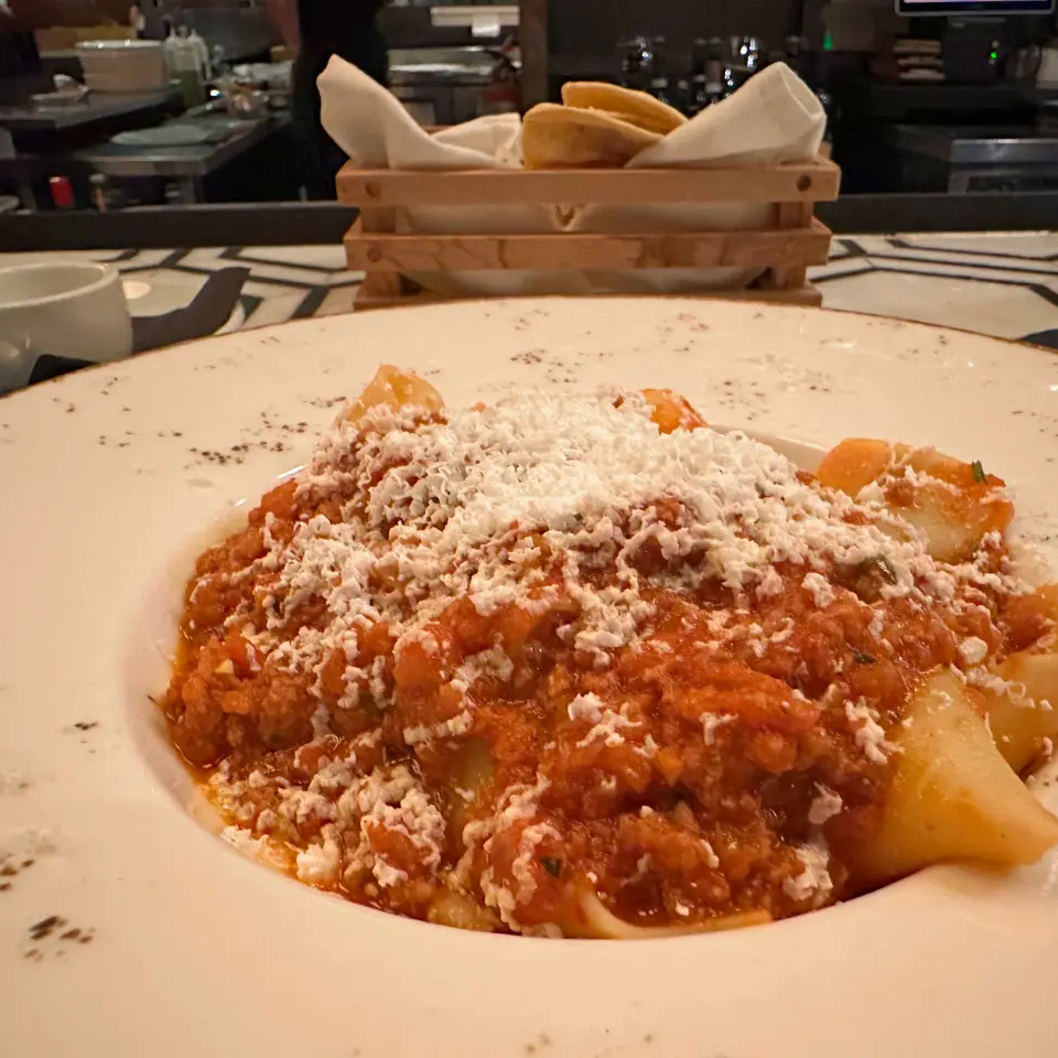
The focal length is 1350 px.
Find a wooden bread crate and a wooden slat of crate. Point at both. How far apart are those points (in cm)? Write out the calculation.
Wooden bread crate: pixel (586, 246), depth ≈ 55.6 cm
Wooden slat of crate: pixel (589, 184), depth ≈ 54.6 cm
Difference across the image ≈ 2.3 cm
Depth difference = 55.6 - 54.6 = 1.0 cm
Straight-line distance = √(difference across the image² + depth difference²) = √(2.3² + 1.0²) = 2.5 cm
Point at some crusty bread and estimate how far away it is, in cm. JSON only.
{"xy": [579, 137], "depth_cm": 54.7}
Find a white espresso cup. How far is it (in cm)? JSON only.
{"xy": [30, 321], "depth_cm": 48.8}
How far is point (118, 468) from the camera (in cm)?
40.7
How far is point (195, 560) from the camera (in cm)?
38.7
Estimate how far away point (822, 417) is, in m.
0.444
